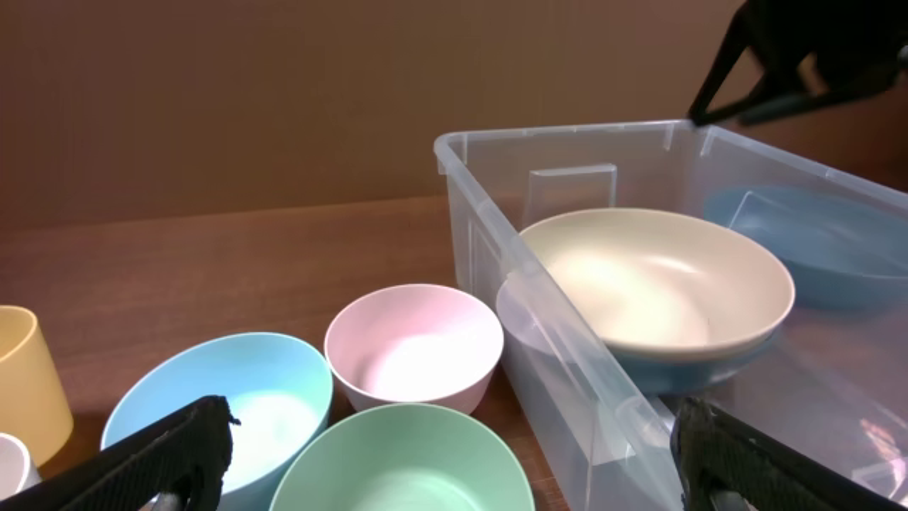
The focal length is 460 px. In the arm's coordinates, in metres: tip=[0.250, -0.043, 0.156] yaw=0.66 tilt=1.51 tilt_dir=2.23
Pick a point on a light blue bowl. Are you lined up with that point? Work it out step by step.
Light blue bowl: pixel (837, 239)
Spot straight below the gripper: below the image
Gap right in the image ~ 0.282 m
Gap up in the image ~ 0.231 m
Image right, in the arm's axes = (cos(yaw), sin(yaw)) = (cos(0.66), sin(0.66)) = (0.790, 0.613)
Image up, in the arm's axes = (-sin(yaw), cos(yaw)) = (-0.613, 0.790)
Move = gap right * image right + gap up * image up = 0.282 * (0.790, 0.613) + 0.231 * (-0.613, 0.790) = (0.081, 0.355) m
New position = tip + move = (0.250, -0.043) + (0.081, 0.355) = (0.331, 0.312) m
Distance to move = sqrt(0.081**2 + 0.355**2) = 0.364 m
Lined up (within 0.02 m)? 0.364 >= 0.02, so no
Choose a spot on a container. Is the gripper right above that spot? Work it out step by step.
Container: pixel (817, 395)
Spot straight below the gripper: below the image
Gap right in the image ~ 0.259 m
Gap up in the image ~ 0.166 m
Image right, in the arm's axes = (cos(yaw), sin(yaw)) = (cos(0.66), sin(0.66)) = (0.790, 0.613)
Image up, in the arm's axes = (-sin(yaw), cos(yaw)) = (-0.613, 0.790)
Move = gap right * image right + gap up * image up = 0.259 * (0.790, 0.613) + 0.166 * (-0.613, 0.790) = (0.103, 0.290) m
New position = tip + move = (0.250, -0.043) + (0.103, 0.290) = (0.353, 0.247) m
Distance to move = sqrt(0.103**2 + 0.290**2) = 0.308 m
Lined up (within 0.02 m)? 0.308 >= 0.02, so no
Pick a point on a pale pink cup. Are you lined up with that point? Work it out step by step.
Pale pink cup: pixel (414, 339)
Spot straight below the gripper: below the image
Gap right in the image ~ -0.030 m
Gap up in the image ~ 0.213 m
Image right, in the arm's axes = (cos(yaw), sin(yaw)) = (cos(0.66), sin(0.66)) = (0.790, 0.613)
Image up, in the arm's axes = (-sin(yaw), cos(yaw)) = (-0.613, 0.790)
Move = gap right * image right + gap up * image up = -0.030 * (0.790, 0.613) + 0.213 * (-0.613, 0.790) = (-0.154, 0.150) m
New position = tip + move = (0.250, -0.043) + (-0.154, 0.150) = (0.096, 0.107) m
Distance to move = sqrt((-0.154)**2 + 0.150**2) = 0.215 m
Lined up (within 0.02 m)? 0.215 >= 0.02, so no
